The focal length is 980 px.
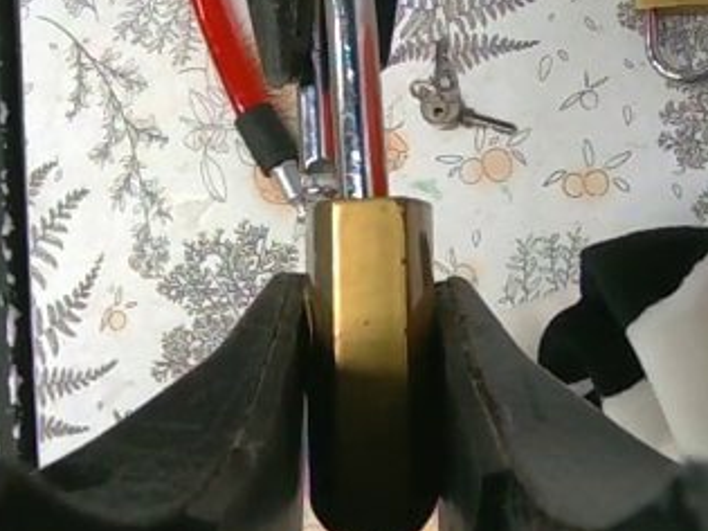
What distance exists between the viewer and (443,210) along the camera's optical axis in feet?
1.194

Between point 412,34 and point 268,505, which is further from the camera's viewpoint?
point 412,34

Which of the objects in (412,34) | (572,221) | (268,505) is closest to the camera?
(268,505)

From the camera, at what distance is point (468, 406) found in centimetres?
10.0

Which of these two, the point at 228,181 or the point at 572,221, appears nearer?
the point at 572,221

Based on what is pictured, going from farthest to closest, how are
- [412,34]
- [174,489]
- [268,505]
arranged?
[412,34]
[268,505]
[174,489]

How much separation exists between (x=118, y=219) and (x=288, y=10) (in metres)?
0.281

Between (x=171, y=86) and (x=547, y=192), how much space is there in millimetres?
160

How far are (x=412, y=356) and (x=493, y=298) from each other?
243 millimetres

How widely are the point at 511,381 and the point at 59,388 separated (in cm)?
32.6

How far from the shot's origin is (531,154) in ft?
1.173

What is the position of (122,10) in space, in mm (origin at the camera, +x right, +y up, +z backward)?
(-99, 109, -410)

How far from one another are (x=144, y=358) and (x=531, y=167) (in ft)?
0.548

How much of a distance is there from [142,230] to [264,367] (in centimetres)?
30.0

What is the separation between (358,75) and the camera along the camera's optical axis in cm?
12.3

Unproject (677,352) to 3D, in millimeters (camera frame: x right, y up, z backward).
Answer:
(89, -24, -269)

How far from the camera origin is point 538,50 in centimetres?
36.2

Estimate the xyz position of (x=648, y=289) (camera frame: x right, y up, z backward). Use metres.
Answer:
(0.085, -0.006, -0.280)

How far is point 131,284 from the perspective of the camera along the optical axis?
15.48 inches

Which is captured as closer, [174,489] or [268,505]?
[174,489]

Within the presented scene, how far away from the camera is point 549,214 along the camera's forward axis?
354mm

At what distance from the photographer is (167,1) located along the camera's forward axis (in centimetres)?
40.5

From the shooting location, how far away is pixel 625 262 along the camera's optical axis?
296 mm
